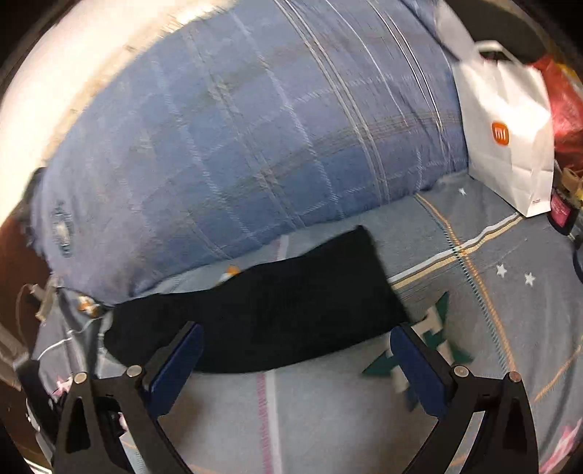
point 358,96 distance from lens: 253 mm
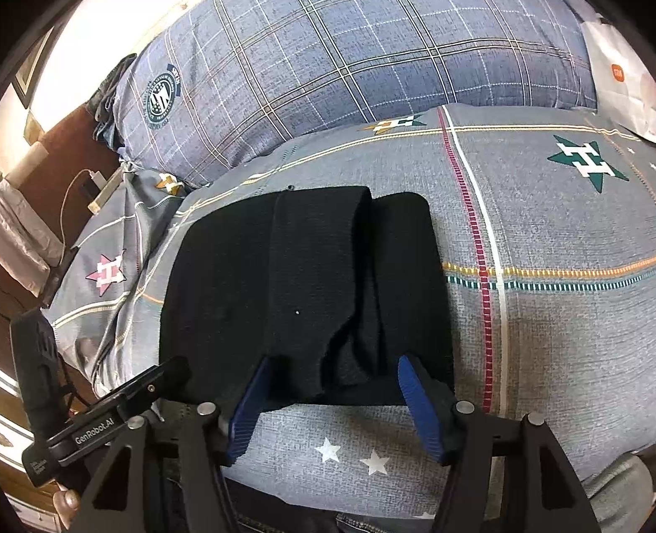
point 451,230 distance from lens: 165 mm
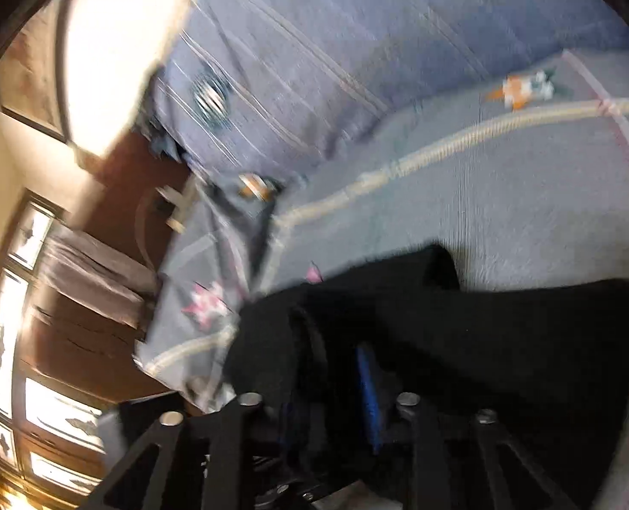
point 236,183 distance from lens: 566 mm
